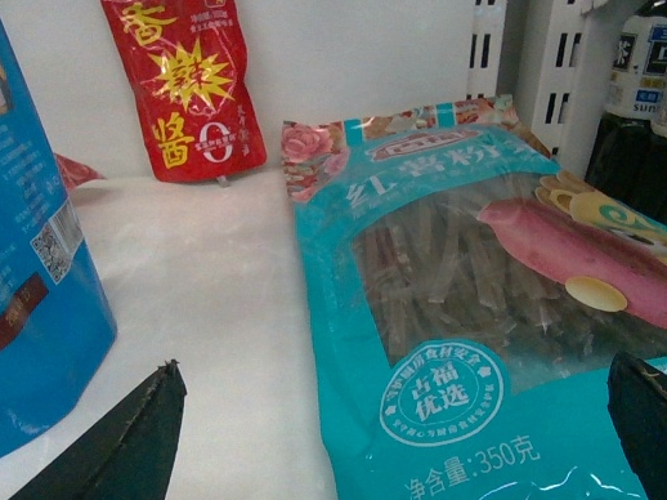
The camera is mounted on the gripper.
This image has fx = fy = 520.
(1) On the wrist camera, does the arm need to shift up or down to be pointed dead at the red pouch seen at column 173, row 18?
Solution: up
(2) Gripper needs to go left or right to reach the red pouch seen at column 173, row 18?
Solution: left
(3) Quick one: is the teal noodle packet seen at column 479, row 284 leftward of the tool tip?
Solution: no
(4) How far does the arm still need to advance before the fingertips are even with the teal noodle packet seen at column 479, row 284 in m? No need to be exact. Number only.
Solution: 0.11
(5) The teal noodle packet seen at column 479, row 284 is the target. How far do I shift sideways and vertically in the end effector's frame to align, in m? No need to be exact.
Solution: 0.05 right and 0.04 down
